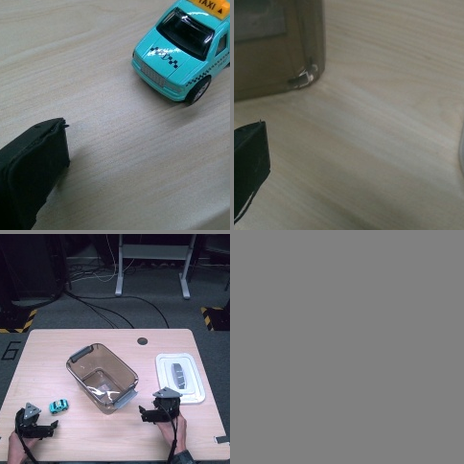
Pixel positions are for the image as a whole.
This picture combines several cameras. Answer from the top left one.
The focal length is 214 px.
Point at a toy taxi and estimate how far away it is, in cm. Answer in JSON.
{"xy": [193, 45], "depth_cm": 10.1}
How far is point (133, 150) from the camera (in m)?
0.106
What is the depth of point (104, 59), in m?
0.130
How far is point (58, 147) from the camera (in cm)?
8.1
